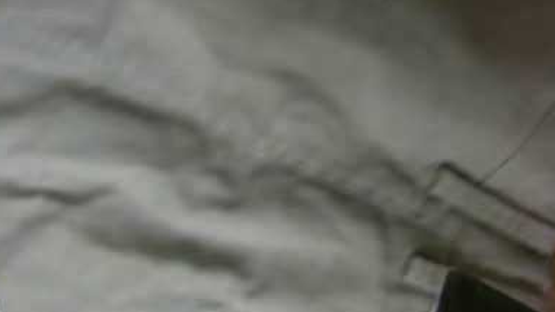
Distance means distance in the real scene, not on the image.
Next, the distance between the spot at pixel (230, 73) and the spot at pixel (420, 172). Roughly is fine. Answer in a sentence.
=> The 3D distance between the spot at pixel (230, 73) and the spot at pixel (420, 172) comes to 81 mm.
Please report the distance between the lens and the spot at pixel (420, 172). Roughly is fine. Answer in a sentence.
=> In camera coordinates, the spot at pixel (420, 172) has a depth of 188 mm.
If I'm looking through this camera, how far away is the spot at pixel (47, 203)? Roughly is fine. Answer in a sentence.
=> From the lens, the spot at pixel (47, 203) is about 199 mm away.
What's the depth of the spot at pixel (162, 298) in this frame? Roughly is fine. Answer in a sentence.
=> Measured from the camera, the spot at pixel (162, 298) is 206 mm away.
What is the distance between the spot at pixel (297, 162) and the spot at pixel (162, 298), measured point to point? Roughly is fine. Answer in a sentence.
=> The segment joining the spot at pixel (297, 162) and the spot at pixel (162, 298) has a length of 86 mm.
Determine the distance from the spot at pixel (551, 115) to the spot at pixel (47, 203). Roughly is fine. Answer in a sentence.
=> Going straight from the spot at pixel (551, 115) to the spot at pixel (47, 203) covers 202 mm.
